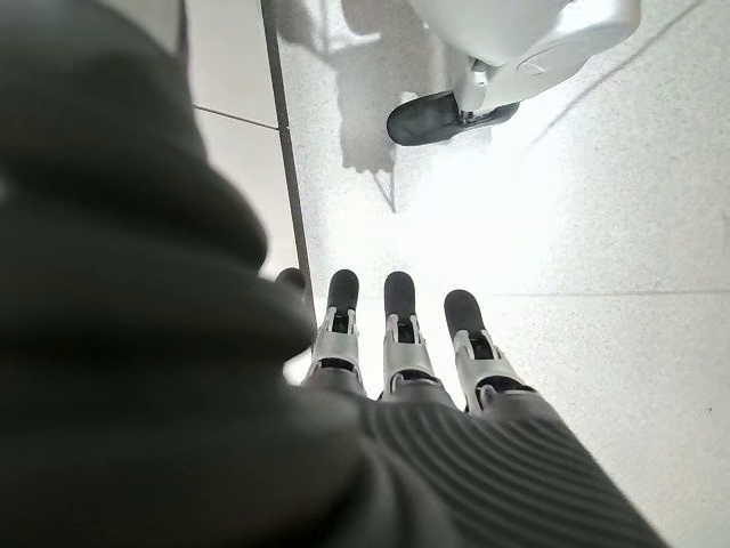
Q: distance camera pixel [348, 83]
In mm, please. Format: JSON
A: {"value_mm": 509}
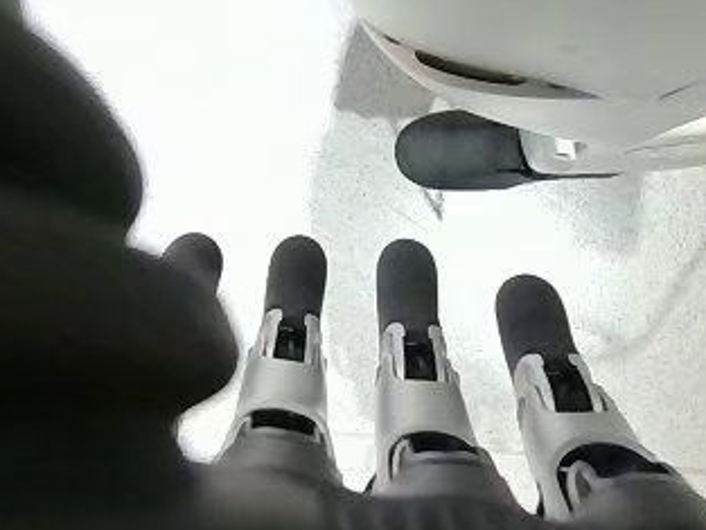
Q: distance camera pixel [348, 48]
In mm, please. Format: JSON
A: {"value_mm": 565}
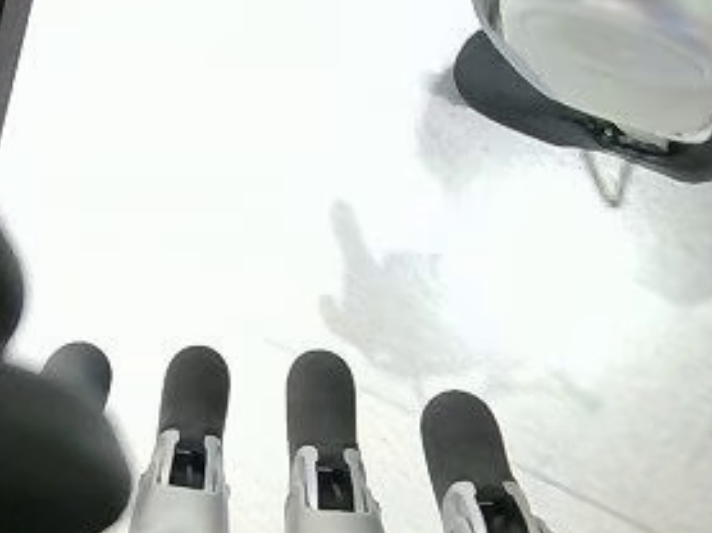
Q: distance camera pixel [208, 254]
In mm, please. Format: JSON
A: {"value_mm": 630}
